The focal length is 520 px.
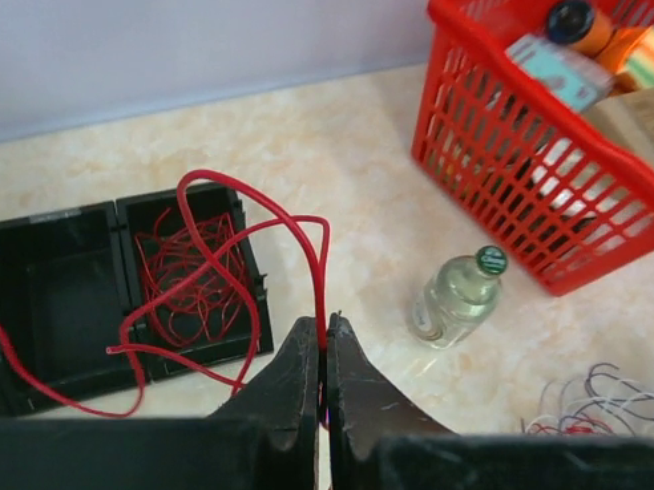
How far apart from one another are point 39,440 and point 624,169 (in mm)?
452

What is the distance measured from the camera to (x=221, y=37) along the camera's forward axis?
2.083ft

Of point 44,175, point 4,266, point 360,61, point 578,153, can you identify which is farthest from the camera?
point 360,61

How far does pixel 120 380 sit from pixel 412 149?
43.1cm

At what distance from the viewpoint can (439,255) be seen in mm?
622

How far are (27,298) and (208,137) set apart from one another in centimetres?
28.5

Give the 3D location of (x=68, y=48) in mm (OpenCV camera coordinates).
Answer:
(-285, -217, 573)

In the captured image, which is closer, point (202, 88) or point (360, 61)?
point (202, 88)

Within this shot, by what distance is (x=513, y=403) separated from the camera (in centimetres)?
54.7

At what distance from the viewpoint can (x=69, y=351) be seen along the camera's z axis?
517 mm

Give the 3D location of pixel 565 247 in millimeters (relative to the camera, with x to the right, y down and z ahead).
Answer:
(243, 3, 530)

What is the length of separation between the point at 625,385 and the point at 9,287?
25.65 inches

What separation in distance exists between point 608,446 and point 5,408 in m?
0.53

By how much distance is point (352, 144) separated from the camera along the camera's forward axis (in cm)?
68.7

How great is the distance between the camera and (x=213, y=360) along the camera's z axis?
1.653 ft

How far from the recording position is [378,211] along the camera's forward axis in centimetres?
64.2

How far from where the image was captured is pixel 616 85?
648 mm

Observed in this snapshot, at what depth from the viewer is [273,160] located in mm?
661

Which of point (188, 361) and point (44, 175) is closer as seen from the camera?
point (188, 361)

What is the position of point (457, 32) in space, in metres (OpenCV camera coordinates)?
(0.115, -0.187, 0.464)

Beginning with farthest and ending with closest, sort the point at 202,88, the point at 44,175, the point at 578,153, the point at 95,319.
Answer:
the point at 202,88 → the point at 44,175 → the point at 95,319 → the point at 578,153

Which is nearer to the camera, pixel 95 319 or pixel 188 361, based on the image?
pixel 188 361

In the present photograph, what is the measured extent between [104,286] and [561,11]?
62.5 cm
